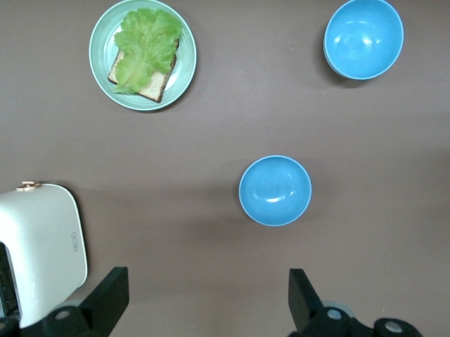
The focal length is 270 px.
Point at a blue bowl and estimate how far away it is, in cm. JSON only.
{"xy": [363, 40], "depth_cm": 50.1}
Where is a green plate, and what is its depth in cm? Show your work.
Position in the image: (103, 50)
Endpoints: (89, 55), (196, 55)
Apparent size = 196 - 89 = 107 px
Real size ≈ 19.8 cm
Depth = focal length · real size / apparent size = 270 · 19.8 / 107 = 50.0 cm
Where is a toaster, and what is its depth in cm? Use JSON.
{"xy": [43, 252], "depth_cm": 44.1}
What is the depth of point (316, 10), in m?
0.500
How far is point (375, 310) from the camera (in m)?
0.591
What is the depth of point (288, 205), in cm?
53.5
